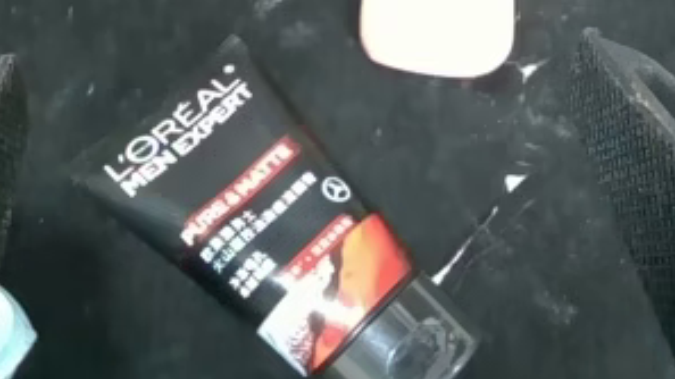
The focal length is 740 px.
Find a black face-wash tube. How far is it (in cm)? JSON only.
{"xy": [219, 180], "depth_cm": 23.0}
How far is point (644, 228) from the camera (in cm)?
9.9
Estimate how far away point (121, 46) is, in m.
0.256
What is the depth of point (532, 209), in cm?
27.0
